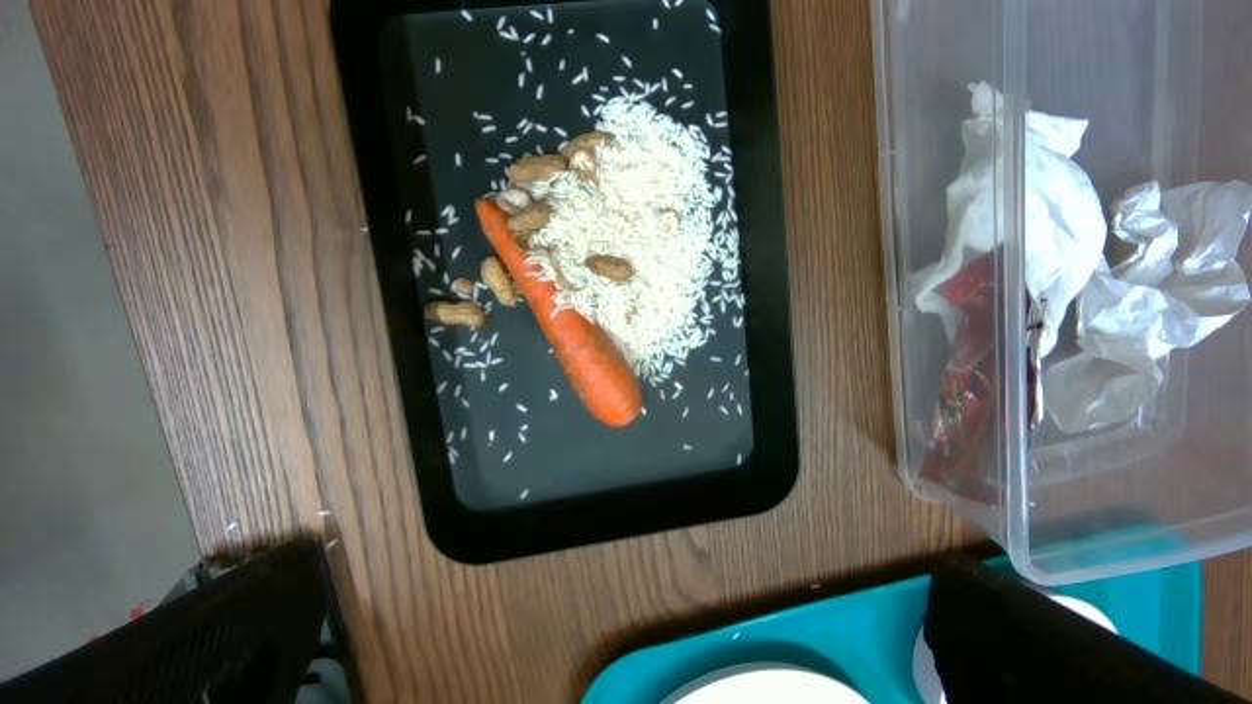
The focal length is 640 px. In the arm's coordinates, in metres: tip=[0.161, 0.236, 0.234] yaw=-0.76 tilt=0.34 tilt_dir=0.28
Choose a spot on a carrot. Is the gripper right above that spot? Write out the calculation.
Carrot: pixel (589, 354)
Spot straight below the gripper: (543, 344)
Offset right in the picture ≈ 0.021 m
Offset up in the picture ≈ -0.002 m
Picture right, in the arm's axes = (cos(yaw), sin(yaw)) = (cos(-0.76), sin(-0.76)) = (0.725, -0.689)
Picture up, in the arm's axes = (-sin(yaw), cos(yaw)) = (0.689, 0.725)
Move = offset right * picture right + offset up * picture up = 0.021 * (0.725, -0.689) + (-0.002) * (0.689, 0.725) = (0.014, -0.016) m
Goal = tip + move = (0.161, 0.236) + (0.014, -0.016) = (0.175, 0.220) m
Length of the move = sqrt(0.014^2 + (-0.016)^2) = 0.021 m
Lined up (within 0.02 m)? 0.021 >= 0.02, so no
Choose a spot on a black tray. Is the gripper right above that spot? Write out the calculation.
Black tray: pixel (562, 482)
Spot straight below the gripper: (543, 344)
Offset right in the picture ≈ 0.010 m
Offset up in the picture ≈ -0.076 m
Picture right, in the arm's axes = (cos(yaw), sin(yaw)) = (cos(-0.76), sin(-0.76)) = (0.725, -0.689)
Picture up, in the arm's axes = (-sin(yaw), cos(yaw)) = (0.689, 0.725)
Move = offset right * picture right + offset up * picture up = 0.010 * (0.725, -0.689) + (-0.076) * (0.689, 0.725) = (-0.045, -0.062) m
Goal = tip + move = (0.161, 0.236) + (-0.045, -0.062) = (0.116, 0.174) m
Length of the move = sqrt((-0.045)^2 + (-0.062)^2) = 0.077 m
Lined up (within 0.02 m)? 0.077 >= 0.02, so no
